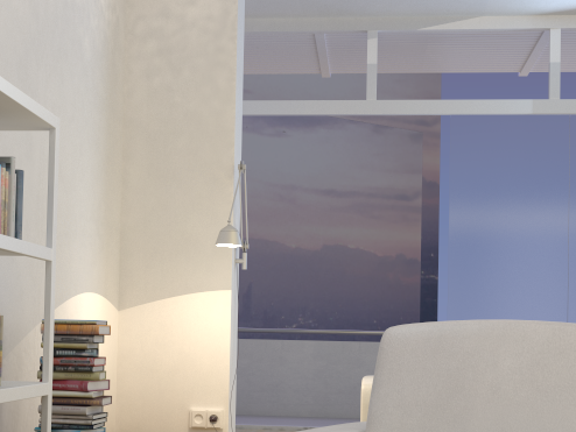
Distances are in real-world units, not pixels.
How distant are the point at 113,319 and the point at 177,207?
80cm

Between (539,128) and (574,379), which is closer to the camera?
(574,379)

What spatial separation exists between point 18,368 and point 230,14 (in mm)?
2928

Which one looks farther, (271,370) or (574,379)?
(271,370)

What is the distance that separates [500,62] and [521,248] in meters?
2.22

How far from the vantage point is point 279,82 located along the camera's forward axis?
1517cm

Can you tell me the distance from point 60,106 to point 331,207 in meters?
9.98

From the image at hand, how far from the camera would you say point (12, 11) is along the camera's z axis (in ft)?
14.8

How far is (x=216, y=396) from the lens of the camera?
630cm

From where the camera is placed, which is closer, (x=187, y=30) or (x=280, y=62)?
(x=187, y=30)

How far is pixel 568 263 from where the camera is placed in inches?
347

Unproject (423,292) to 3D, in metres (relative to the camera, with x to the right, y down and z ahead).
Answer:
(2.16, 1.23, 16.50)

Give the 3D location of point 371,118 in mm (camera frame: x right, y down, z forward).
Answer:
(1276, -1495, 16147)

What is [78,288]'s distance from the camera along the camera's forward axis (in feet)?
18.1

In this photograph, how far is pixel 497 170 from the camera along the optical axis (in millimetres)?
8934

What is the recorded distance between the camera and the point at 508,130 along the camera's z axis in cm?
897

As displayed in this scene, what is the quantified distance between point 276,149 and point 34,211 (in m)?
9.83

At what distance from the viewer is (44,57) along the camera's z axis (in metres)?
4.96

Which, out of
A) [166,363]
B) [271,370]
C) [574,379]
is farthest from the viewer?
[271,370]

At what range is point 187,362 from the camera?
249 inches

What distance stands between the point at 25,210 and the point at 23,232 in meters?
0.10

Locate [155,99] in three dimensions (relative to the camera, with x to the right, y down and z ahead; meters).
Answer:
(-0.83, -0.73, 6.54)

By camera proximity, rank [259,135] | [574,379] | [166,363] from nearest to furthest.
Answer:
[574,379]
[166,363]
[259,135]
